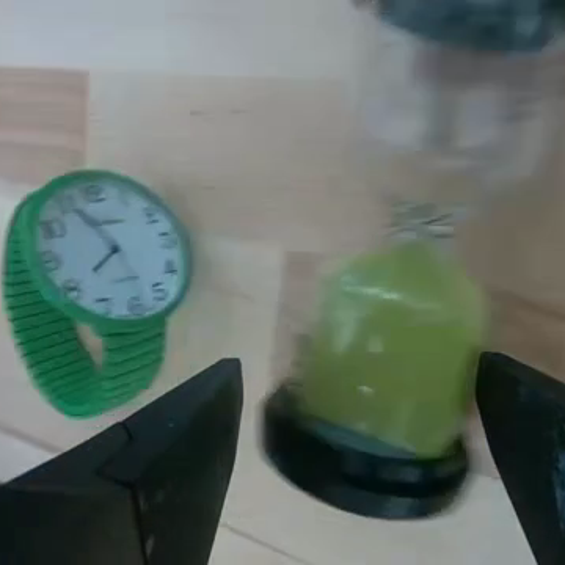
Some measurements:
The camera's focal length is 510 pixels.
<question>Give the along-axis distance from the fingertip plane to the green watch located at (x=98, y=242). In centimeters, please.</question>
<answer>2.5 centimeters</answer>
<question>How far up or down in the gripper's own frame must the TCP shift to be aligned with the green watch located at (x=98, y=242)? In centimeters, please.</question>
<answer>up: 2.3 centimeters</answer>
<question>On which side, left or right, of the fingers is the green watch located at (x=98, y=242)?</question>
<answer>left</answer>
